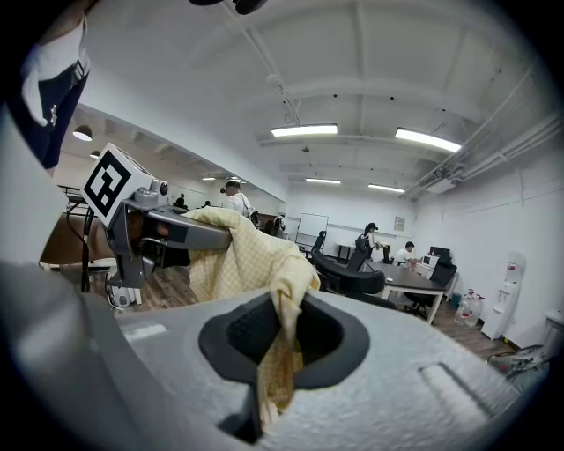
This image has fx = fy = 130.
the spot at 212,155 depth value (centimeters): 279
distance from camera to the spot at 338,143 (centimeters): 321
the spot at 393,202 depth from viewpoint (centimeters): 497
camera-nearest of the spot at 337,203 and the spot at 317,105: spot at 317,105
depth at the spot at 191,203 (centimeters): 638
camera-to-spot at 402,251 distance (centimeters): 293
